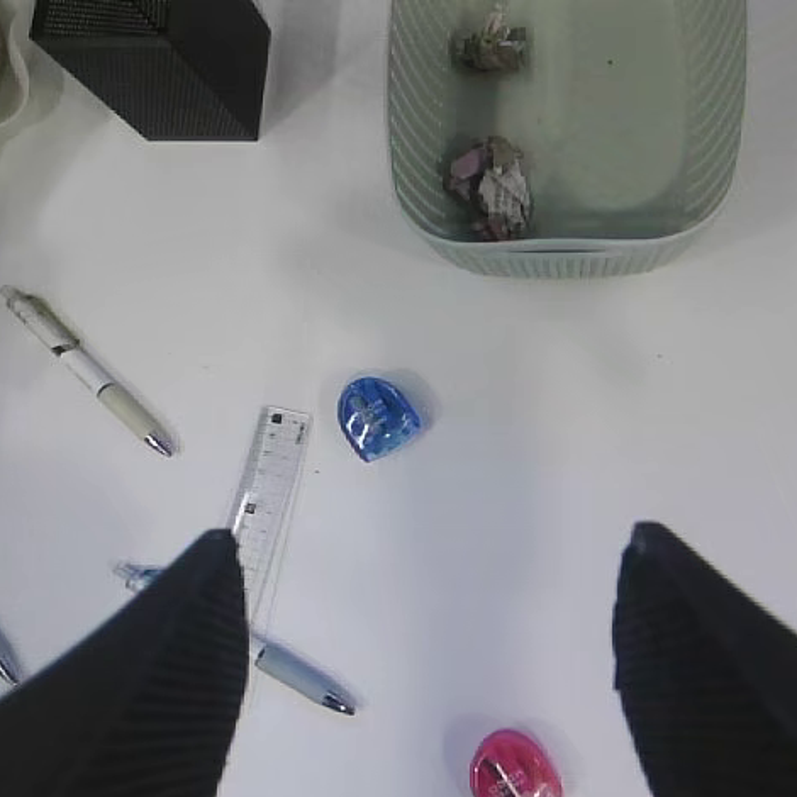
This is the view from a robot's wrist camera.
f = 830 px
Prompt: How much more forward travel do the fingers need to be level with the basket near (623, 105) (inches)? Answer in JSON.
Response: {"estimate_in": 14.3}

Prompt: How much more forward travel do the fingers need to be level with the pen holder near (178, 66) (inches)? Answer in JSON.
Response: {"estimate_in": 13.3}

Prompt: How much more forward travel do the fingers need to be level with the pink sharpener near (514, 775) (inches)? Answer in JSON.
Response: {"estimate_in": 6.8}

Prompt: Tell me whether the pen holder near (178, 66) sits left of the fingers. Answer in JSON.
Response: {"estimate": true}

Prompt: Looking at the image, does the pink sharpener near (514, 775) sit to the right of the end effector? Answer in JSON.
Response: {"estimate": true}

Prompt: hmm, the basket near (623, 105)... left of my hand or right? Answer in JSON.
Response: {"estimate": "right"}

